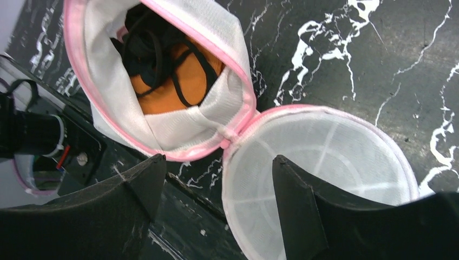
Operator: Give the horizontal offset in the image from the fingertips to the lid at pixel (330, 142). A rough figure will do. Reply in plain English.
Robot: Laterally, the lid at pixel (330, 142) lies away from the gripper tips by 10 centimeters right.
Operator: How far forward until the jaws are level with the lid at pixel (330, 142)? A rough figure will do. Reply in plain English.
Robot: Along where the gripper points, the separation between its tips and the lid at pixel (330, 142) is 5 centimeters.
